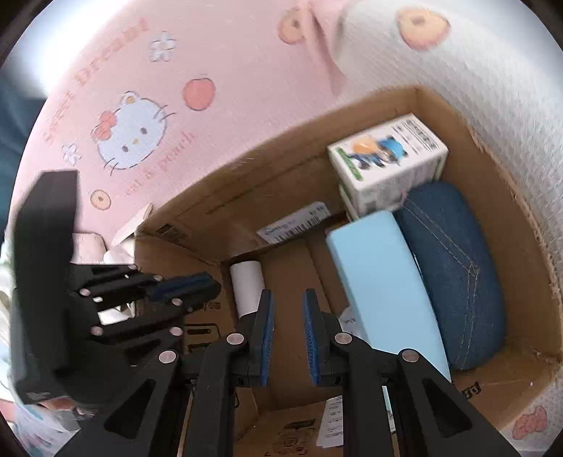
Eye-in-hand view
Along the camera's viewing axis, point (398,95) is 13.8 centimeters out.
Straight-line distance, point (397,319) to point (248,230): 16.6 centimeters.
The Euclidean distance from point (224,220) to point (145,117) measures 32.7 centimeters.
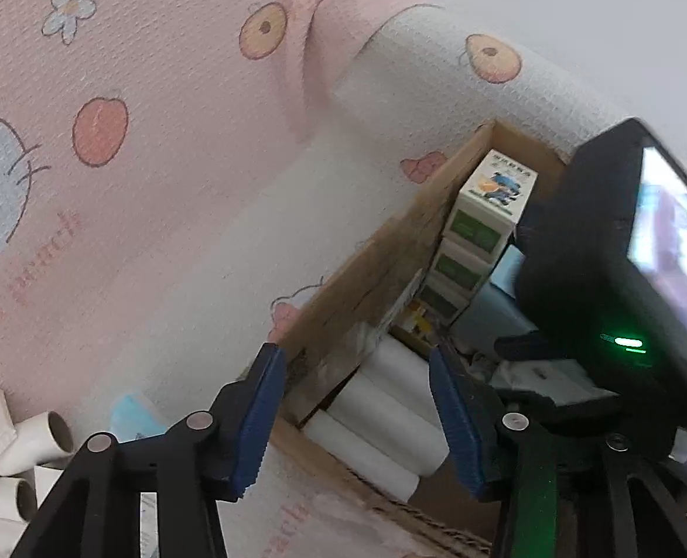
Along the camera's viewing axis, point (142,460) is 6.8 centimeters out.
Straight-line distance, point (119,201) to point (475,261): 34.0 centimeters.
The Euclidean distance from point (232,190) to point (293,46) measures 18.1 centimeters.
